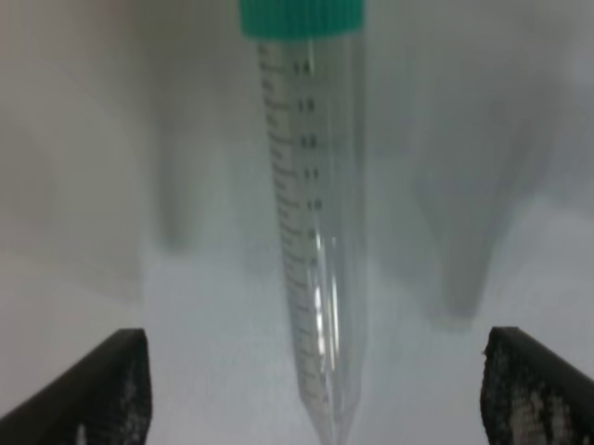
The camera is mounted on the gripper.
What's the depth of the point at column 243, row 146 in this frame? 11.9 centimetres.
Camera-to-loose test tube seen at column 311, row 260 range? 13.0 centimetres.
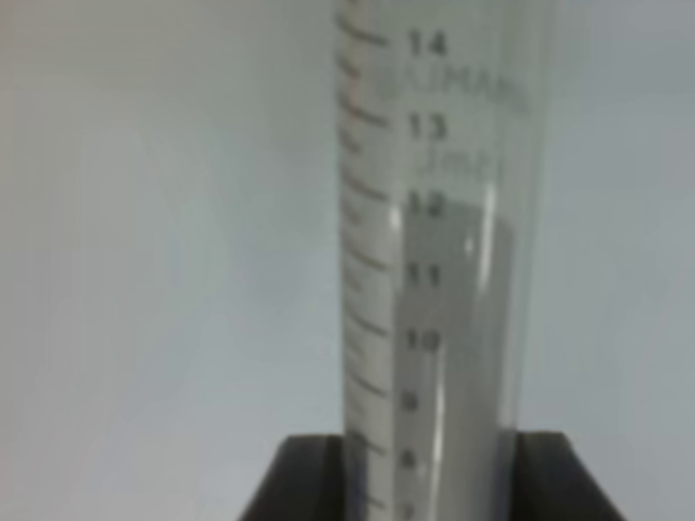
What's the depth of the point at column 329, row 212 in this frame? 17.9 centimetres.
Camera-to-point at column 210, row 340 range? 19.2 centimetres.
